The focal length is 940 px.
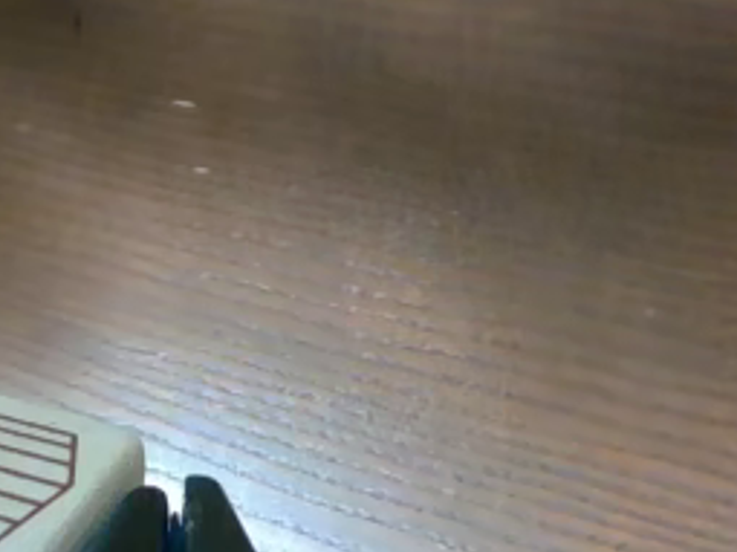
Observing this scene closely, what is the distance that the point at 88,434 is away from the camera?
0.327 ft

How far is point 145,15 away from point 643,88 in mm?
119

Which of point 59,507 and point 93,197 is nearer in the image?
point 59,507

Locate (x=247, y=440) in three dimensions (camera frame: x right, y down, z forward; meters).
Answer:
(-0.029, 0.039, 0.227)

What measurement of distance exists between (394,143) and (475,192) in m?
0.022

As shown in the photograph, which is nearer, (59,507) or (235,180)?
(59,507)

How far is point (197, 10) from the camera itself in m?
0.232

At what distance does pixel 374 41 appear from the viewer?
0.230 metres

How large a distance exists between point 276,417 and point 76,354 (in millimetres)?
53

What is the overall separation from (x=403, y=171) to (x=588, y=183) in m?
0.040

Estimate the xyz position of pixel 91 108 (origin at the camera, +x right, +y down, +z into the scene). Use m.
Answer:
(-0.071, -0.043, 0.233)

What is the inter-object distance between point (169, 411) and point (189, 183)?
0.186 ft

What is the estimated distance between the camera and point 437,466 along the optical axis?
0.225 m

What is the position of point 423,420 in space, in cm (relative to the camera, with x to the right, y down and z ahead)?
(1.1, 3.3, 22.5)

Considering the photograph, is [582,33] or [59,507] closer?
[59,507]

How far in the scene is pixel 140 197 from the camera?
0.758 ft

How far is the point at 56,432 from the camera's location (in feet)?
0.323

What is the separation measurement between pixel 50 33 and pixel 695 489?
185 millimetres

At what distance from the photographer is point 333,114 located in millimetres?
229

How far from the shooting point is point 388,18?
0.754 ft

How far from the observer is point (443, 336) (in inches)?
8.89
